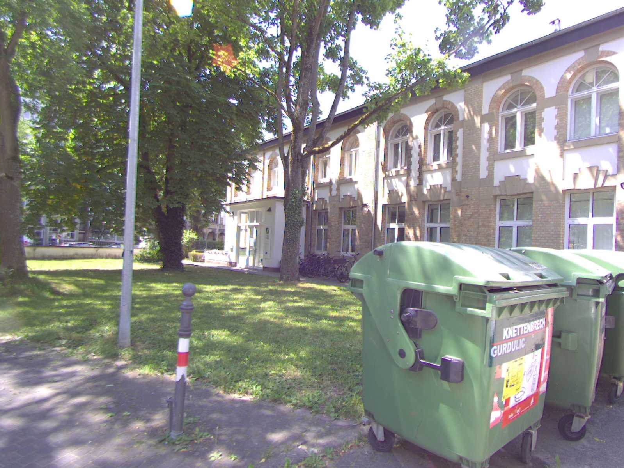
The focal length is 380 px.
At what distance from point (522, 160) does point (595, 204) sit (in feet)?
7.86

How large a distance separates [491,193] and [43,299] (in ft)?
41.9

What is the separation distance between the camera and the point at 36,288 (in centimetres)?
864

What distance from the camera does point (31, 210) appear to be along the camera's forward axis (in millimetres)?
13169

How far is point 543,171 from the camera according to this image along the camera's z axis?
37.9 feet

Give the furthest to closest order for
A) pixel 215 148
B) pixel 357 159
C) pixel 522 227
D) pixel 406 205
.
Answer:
pixel 357 159, pixel 406 205, pixel 215 148, pixel 522 227

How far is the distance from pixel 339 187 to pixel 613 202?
11.3 meters

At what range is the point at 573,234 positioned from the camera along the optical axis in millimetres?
11480

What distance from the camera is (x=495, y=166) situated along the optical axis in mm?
12790

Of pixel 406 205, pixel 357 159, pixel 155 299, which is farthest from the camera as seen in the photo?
pixel 357 159

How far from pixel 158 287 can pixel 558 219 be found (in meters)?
11.3

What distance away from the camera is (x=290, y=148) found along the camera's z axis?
1207 centimetres

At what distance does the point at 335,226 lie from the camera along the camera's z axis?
19.1 metres

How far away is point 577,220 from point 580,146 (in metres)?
2.05

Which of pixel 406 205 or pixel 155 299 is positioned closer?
pixel 155 299

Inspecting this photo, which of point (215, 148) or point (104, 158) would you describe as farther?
point (104, 158)

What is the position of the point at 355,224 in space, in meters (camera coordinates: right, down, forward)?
(2.03, -0.44, 17.98)

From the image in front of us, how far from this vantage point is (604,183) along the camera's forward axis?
33.8ft

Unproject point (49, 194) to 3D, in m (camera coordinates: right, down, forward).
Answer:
(-8.95, -1.29, 13.33)

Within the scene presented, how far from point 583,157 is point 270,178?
17701 mm

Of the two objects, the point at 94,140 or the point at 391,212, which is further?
the point at 391,212

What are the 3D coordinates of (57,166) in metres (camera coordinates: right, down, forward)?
(-8.48, -2.17, 13.05)

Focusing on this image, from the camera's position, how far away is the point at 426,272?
7.18 ft
